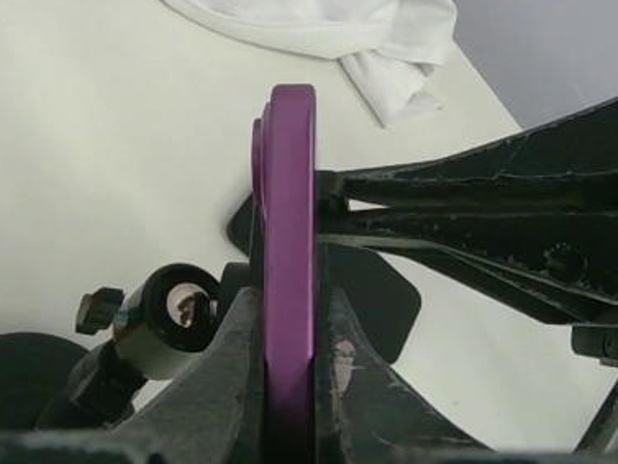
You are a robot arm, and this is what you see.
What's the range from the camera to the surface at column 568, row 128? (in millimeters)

158 millimeters

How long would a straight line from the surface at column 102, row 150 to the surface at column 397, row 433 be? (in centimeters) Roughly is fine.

39 centimeters

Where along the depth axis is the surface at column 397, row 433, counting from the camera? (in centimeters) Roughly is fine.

8 centimeters

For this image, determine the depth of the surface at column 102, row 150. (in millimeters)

436 millimeters

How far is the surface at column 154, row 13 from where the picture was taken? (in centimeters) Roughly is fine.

51 centimeters

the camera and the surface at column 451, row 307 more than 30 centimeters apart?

Yes

